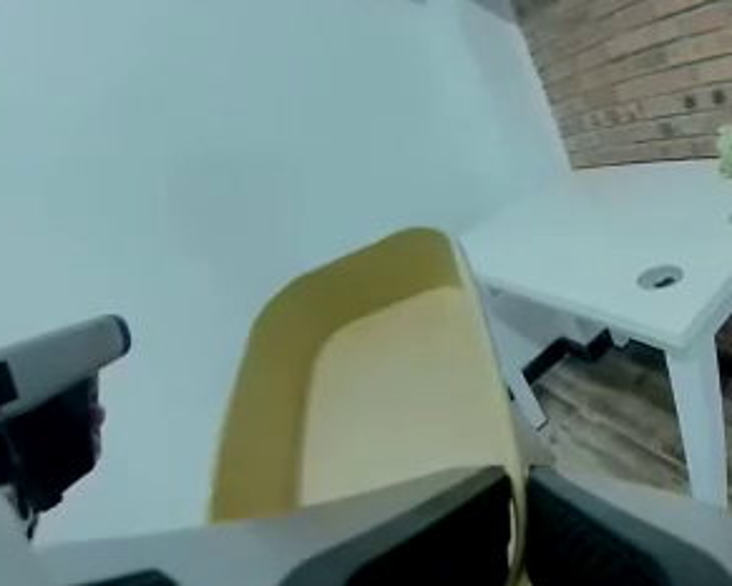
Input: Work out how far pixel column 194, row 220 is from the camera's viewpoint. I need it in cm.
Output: 117.1 cm
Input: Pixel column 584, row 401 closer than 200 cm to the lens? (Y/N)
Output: Y
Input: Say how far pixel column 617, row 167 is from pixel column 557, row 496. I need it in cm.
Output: 113.4 cm
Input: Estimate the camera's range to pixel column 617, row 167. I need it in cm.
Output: 89.7 cm
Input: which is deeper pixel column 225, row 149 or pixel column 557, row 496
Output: pixel column 225, row 149
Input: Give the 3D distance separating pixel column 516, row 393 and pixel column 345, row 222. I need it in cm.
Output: 82.2 cm
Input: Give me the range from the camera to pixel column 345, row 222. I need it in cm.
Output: 122.0 cm
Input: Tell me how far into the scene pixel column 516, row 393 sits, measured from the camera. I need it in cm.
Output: 125.6 cm
